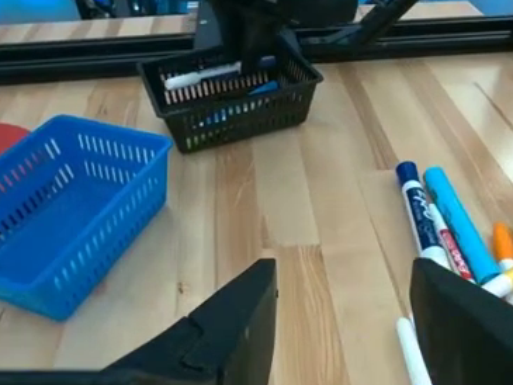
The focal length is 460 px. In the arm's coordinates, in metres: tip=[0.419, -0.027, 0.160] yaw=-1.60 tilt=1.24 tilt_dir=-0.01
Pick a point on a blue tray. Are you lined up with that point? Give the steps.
Blue tray: pixel (28, 232)
Where the gripper would land if lowered vertically: below the image
Gap right in the image ≈ -0.233 m
Gap up in the image ≈ 0.182 m
Image right, in the arm's axes = (cos(yaw), sin(yaw)) = (cos(-1.60), sin(-1.60)) = (-0.029, -1.000)
Image up, in the arm's axes = (-sin(yaw), cos(yaw)) = (1.000, -0.029)
Move = gap right × image right + gap up × image up = -0.233 × (-0.029, -1.000) + 0.182 × (1.000, -0.029) = (0.189, 0.228) m
New position = tip + move = (0.419, -0.027) + (0.189, 0.228) = (0.608, 0.201) m
Length of the move = √(0.189² + 0.228²) = 0.296 m
Lined up (within 0.02 m)? 0.296 ≥ 0.02, so no
